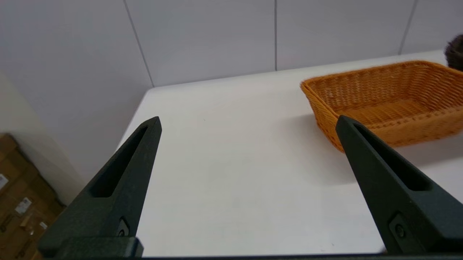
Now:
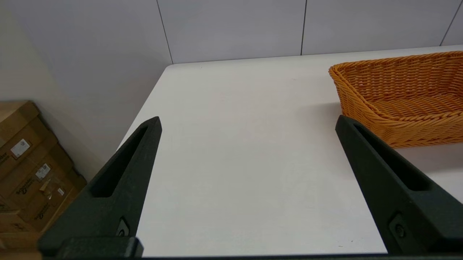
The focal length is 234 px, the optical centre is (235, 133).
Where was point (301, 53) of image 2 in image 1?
[274, 69]
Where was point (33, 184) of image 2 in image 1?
[12, 220]
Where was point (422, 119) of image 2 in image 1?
[384, 126]
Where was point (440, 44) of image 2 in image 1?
[399, 52]
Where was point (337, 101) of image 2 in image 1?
[310, 113]
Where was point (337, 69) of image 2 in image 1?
[308, 84]
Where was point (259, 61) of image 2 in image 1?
[237, 79]
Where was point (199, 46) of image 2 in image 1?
[177, 69]
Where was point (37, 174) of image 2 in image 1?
[16, 209]
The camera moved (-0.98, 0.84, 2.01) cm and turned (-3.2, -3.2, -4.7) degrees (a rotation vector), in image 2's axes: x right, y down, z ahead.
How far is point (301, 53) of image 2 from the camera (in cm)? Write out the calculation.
In image 1: (274, 69)
Lens distortion: small
With the camera's turn undone = (274, 69) rotated by (3.2, 3.2, 4.7) degrees = (294, 58)
Parallax in x = 294 - 301 = -7 px, too small to triangulate
Depth by eye ≈ 68.5 cm
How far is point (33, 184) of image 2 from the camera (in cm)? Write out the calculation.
In image 1: (12, 220)
Lens distortion: small
With the camera's turn undone = (12, 220) rotated by (3.2, 3.2, 4.7) degrees = (34, 185)
Parallax in x = 34 - 33 = 1 px, too small to triangulate
Depth by eye ≈ 90.1 cm
